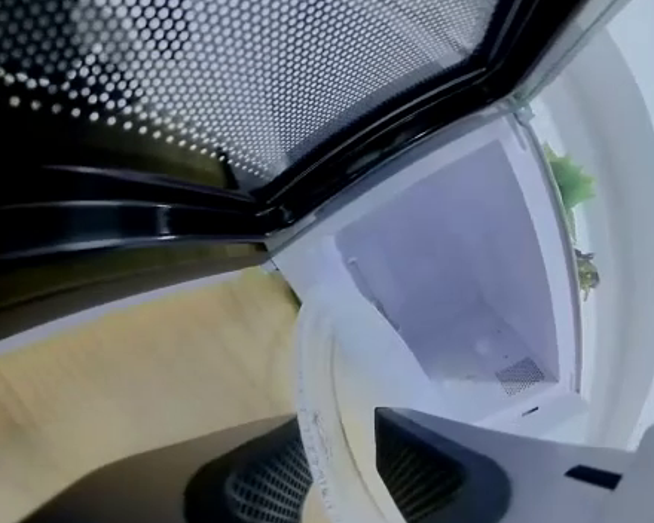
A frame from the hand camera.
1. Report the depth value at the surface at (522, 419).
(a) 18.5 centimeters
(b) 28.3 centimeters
a
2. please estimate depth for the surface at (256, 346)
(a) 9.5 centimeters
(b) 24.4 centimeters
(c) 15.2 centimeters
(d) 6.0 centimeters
c
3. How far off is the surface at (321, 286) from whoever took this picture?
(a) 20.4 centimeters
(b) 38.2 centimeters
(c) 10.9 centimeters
a
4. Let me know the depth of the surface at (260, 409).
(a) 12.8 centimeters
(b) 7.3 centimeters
a
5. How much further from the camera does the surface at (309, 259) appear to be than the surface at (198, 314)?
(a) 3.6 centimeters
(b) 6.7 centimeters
b
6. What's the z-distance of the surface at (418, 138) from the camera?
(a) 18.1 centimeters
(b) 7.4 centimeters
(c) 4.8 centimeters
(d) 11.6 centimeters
d
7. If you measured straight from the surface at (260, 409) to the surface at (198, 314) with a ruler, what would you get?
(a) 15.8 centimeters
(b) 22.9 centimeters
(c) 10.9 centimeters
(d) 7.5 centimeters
d
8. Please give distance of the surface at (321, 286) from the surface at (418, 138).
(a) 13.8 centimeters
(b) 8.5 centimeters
a
